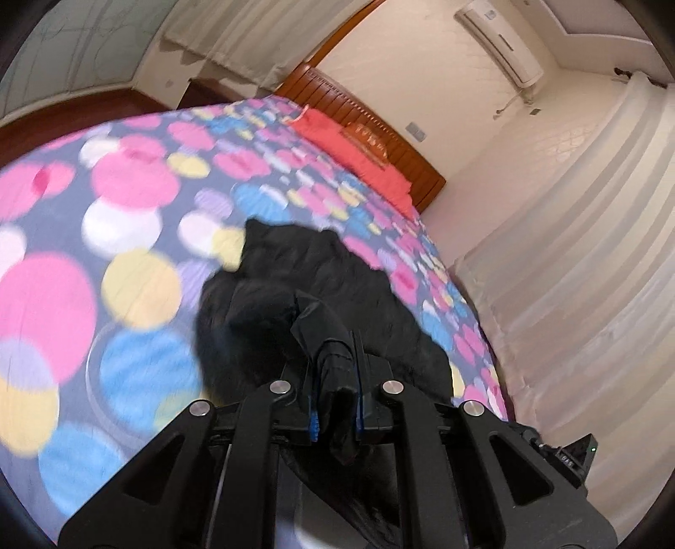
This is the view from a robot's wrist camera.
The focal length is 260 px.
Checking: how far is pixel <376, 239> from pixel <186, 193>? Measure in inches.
25.4 inches
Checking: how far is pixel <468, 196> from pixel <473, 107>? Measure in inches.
31.3 inches
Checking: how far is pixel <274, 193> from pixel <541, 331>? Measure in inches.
40.8 inches
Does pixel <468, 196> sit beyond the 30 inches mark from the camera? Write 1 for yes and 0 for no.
1
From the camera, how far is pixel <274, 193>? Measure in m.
0.622 meters
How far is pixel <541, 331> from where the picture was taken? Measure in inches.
29.8 inches
